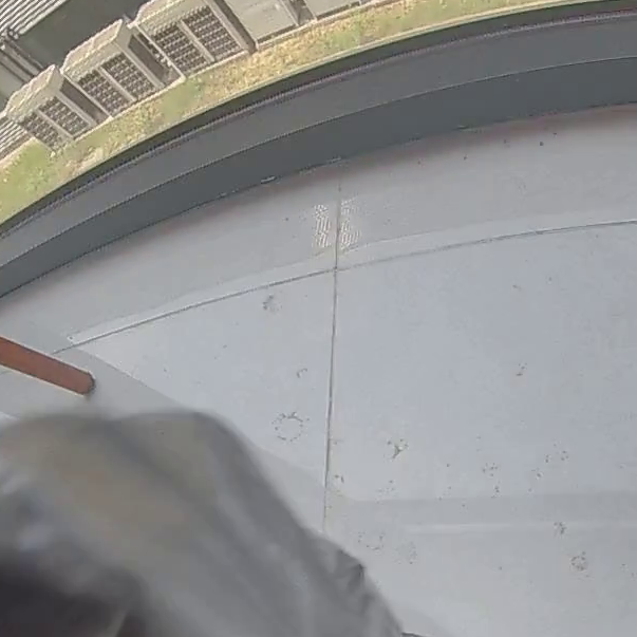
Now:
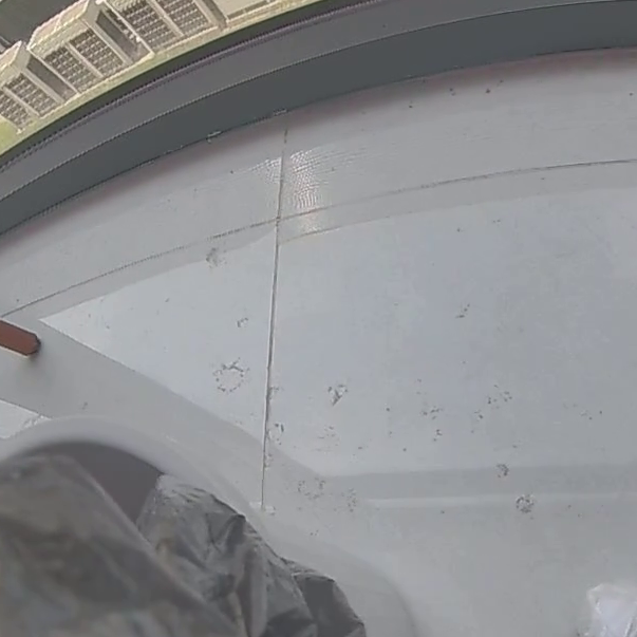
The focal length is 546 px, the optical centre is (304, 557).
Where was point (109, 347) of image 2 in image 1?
[164, 390]
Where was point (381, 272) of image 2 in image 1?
[439, 327]
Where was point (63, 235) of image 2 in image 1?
[115, 274]
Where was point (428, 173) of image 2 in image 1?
[483, 228]
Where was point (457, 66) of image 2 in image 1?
[510, 117]
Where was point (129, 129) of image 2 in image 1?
[183, 173]
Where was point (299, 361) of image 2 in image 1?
[358, 414]
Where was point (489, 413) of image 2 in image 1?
[546, 472]
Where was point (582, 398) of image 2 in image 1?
[636, 459]
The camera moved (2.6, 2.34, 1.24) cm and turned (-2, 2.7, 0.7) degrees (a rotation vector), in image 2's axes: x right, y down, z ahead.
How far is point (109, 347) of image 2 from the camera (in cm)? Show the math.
Same point in image 1: (164, 390)
Lens distortion: too large to triangulate
Estimated depth ≈ 50.9 cm
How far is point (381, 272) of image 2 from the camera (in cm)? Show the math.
Same point in image 1: (439, 327)
Lens distortion: too large to triangulate
Estimated depth ≈ 39.8 cm
